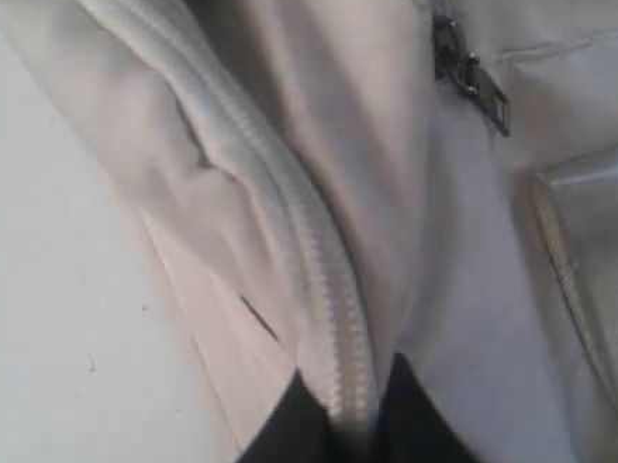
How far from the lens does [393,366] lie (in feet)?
0.36

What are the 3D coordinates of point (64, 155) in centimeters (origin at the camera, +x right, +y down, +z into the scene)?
(-9.8, -3.0, 28.3)

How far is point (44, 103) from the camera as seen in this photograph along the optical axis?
0.29 meters

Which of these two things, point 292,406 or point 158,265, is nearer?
point 292,406

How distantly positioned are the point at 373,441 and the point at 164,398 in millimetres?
186

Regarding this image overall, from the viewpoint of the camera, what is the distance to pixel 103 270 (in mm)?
275

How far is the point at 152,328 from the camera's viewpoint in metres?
0.27

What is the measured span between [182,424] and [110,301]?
5.4 centimetres

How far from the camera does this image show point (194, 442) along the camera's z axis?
26.5 centimetres

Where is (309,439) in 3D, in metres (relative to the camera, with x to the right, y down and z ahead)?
(0.000, 0.026, 0.088)

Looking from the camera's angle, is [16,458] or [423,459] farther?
[16,458]

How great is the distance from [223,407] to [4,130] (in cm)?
14.0

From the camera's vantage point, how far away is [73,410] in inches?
10.40

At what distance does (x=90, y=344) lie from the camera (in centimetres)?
26.9

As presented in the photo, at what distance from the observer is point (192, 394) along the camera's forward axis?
0.27 m

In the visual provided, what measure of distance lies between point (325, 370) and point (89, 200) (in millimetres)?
200

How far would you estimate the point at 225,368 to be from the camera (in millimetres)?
261

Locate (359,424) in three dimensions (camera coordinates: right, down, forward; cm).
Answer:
(0.7, 2.7, 9.8)

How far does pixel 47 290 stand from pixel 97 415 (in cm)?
5.1
